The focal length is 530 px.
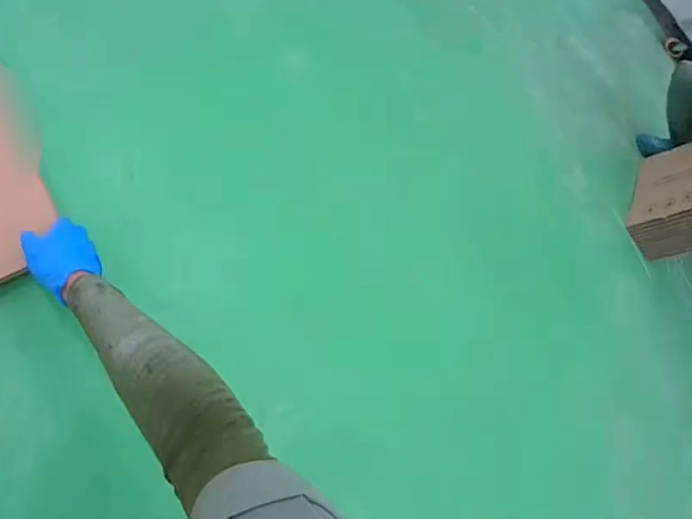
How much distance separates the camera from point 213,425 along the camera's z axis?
33.5 centimetres

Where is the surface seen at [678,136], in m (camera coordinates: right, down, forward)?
(1.170, -0.476, 1.530)

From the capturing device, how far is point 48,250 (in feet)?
1.71

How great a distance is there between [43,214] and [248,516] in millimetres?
540

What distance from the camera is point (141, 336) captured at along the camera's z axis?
1.353 ft

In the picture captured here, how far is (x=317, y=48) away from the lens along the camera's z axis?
1281mm

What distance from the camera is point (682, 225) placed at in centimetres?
121.5

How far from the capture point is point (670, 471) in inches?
42.30

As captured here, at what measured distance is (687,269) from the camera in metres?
1.52

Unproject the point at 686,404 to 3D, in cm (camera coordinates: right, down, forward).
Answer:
(97.9, 34.0, 120.7)

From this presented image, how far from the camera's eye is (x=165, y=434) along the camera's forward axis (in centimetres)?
36.7

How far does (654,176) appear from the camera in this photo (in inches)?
54.57

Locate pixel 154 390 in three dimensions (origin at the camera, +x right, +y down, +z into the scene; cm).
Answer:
(-14.7, 10.0, 37.6)
